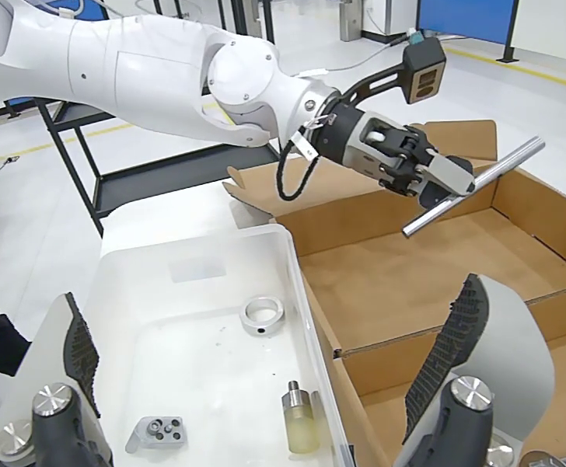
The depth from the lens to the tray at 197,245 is 15 inches.
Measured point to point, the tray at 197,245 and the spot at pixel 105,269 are 4 inches apart.
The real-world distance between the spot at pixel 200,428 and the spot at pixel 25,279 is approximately 75 inches.
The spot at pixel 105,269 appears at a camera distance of 14 inches.
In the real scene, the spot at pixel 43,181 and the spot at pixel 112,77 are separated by 111 inches, point to point.
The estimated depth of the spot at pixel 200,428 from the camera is 12 inches.
